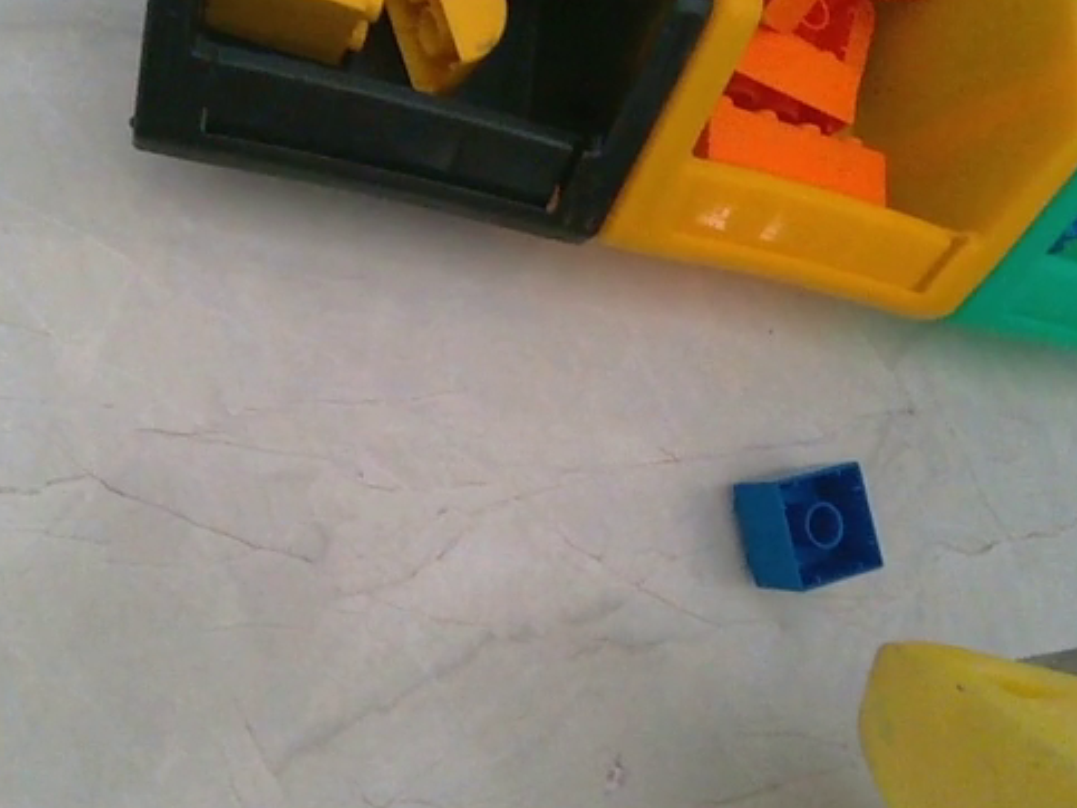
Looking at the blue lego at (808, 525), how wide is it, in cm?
approximately 3.7 centimetres
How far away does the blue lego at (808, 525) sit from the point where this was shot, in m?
approximately 0.250 metres
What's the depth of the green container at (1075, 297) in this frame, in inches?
approximately 10.6 inches
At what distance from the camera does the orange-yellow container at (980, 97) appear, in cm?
approximately 25.6 centimetres
